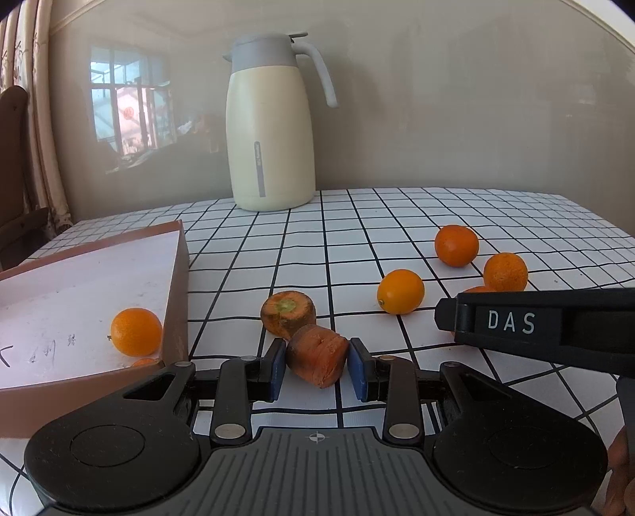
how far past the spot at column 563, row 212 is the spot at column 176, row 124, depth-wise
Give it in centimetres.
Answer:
7.7 centimeters
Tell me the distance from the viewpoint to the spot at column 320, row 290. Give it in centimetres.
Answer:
23.9 centimeters
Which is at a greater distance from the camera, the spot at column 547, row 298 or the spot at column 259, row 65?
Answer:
the spot at column 259, row 65
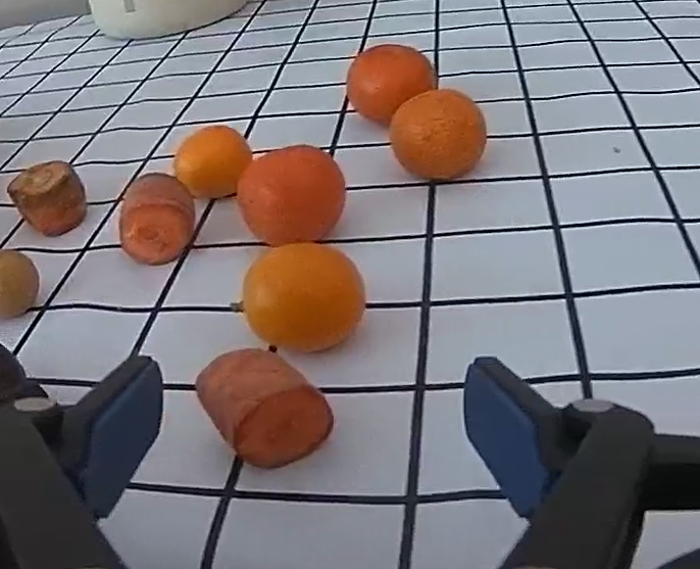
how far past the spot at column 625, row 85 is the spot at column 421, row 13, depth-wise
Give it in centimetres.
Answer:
13.7 centimeters
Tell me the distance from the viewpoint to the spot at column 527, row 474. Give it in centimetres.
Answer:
10.4 centimeters
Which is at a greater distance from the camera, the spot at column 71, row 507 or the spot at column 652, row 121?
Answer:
the spot at column 652, row 121
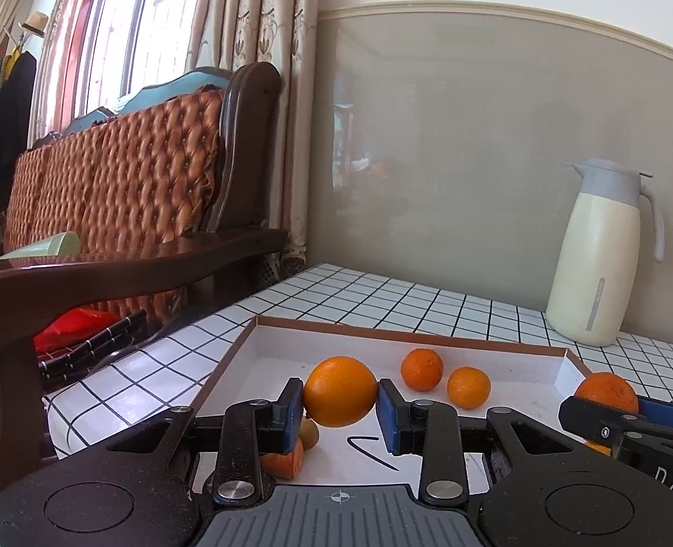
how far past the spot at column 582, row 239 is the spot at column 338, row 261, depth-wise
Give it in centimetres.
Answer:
32.1 centimeters
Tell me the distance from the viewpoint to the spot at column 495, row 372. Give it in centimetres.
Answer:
32.4 centimeters
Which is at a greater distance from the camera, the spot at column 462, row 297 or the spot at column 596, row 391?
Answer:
the spot at column 462, row 297
